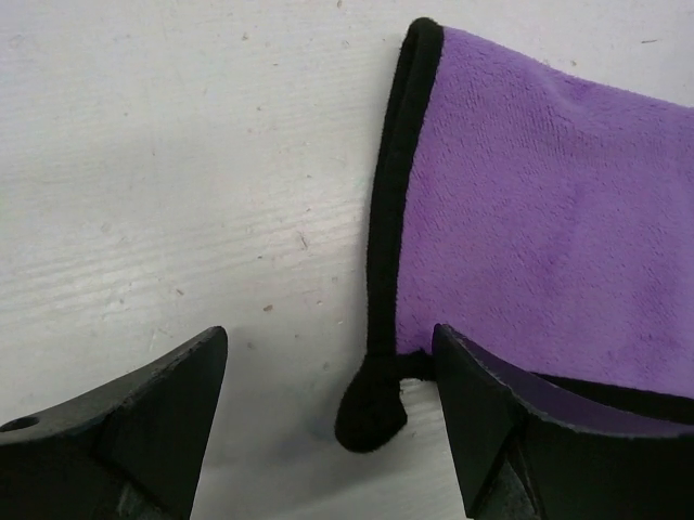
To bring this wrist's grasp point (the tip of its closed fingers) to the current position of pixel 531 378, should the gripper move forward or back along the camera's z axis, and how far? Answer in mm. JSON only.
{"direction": "back", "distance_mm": 52}

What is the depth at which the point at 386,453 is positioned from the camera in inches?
6.53

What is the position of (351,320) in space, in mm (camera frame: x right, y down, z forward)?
(-1, 23, 169)

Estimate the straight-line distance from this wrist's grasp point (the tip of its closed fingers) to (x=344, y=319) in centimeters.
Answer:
2.1

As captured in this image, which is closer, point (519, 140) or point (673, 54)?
point (519, 140)

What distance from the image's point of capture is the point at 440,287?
0.171 m

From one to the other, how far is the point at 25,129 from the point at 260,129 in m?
0.085

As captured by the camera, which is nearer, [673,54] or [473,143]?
[473,143]

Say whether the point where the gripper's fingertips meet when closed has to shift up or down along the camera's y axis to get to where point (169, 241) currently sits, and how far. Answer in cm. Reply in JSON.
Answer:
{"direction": "up", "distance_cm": 3.3}

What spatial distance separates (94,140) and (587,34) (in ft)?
0.751

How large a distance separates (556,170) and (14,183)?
0.216 m

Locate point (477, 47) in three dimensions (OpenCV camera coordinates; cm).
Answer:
(5.2, -9.1, 17.6)

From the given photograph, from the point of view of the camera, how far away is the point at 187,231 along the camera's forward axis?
16.1 cm

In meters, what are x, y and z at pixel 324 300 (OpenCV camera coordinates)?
(-0.012, 0.015, 0.168)

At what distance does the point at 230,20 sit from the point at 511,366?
16.9 centimetres

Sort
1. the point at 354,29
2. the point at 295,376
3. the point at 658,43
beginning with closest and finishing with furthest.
the point at 295,376, the point at 354,29, the point at 658,43

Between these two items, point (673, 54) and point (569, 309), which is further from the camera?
point (673, 54)

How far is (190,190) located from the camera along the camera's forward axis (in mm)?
163

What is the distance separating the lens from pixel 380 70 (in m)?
0.183

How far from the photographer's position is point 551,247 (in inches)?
7.13

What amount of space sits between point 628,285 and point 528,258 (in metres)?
0.050

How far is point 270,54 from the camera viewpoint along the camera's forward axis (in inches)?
6.87

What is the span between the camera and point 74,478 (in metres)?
0.065

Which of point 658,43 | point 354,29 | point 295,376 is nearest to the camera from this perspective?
point 295,376

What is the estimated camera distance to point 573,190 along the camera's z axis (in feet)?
0.613

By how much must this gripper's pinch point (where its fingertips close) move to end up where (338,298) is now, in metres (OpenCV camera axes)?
(0.002, -0.010, 0.021)

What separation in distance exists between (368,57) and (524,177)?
85 mm
